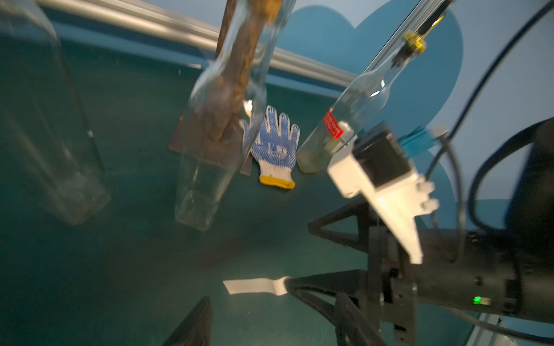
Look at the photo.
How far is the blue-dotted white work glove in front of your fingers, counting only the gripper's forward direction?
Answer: approx. 35.6 centimeters
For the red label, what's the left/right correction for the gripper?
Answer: right 11.1 centimeters
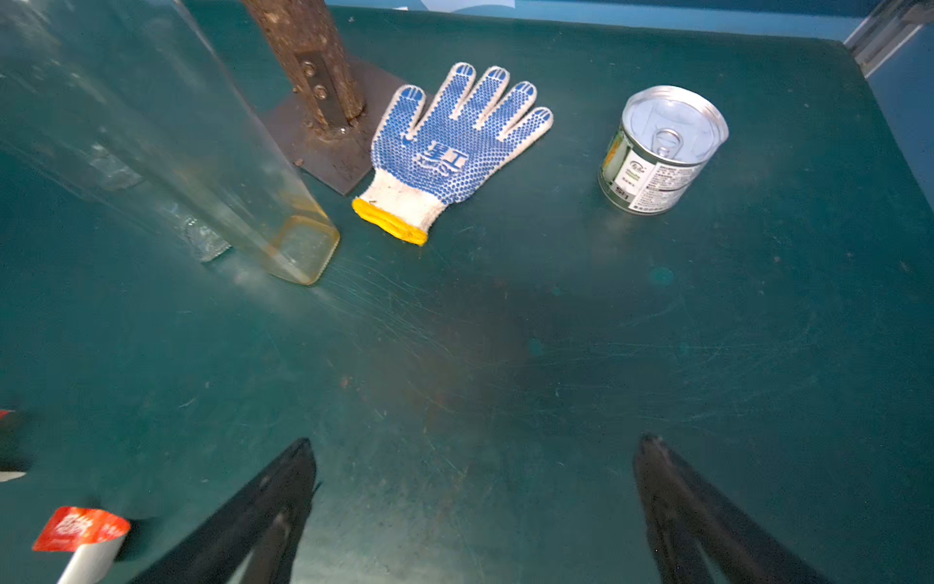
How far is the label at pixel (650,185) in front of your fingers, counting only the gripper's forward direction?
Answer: approx. 20.2 centimeters
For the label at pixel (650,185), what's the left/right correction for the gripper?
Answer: right 14.3 centimeters
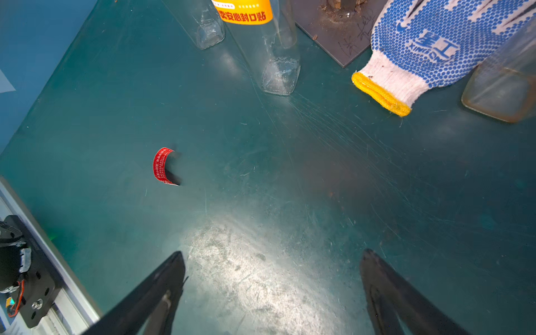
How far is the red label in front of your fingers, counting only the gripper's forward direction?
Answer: approx. 18.6 centimeters
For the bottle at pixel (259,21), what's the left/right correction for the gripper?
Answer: left 1.0 centimeters
